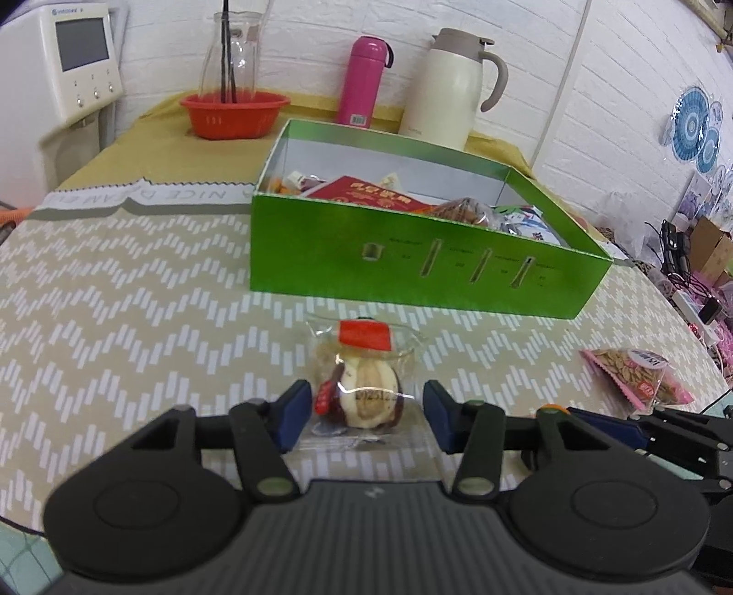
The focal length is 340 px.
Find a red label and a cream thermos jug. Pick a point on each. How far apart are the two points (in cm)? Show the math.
Red label: pixel (357, 333), depth: about 16.6 cm
Cream thermos jug: pixel (444, 95), depth: about 50.7 cm
Gap in the image plane: about 39.8 cm
Depth gap = 50.7 - 16.6 = 34.1 cm
Straight-line distance = sqrt(gap in the image plane^2 + depth gap^2) = sqrt(39.8^2 + 34.1^2) = 52.4 cm
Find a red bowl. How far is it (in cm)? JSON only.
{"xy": [215, 121], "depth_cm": 40.3}
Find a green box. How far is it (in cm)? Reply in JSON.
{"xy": [311, 246], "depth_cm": 19.4}
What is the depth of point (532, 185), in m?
0.348
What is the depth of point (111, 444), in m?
0.112
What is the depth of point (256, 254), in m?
0.192
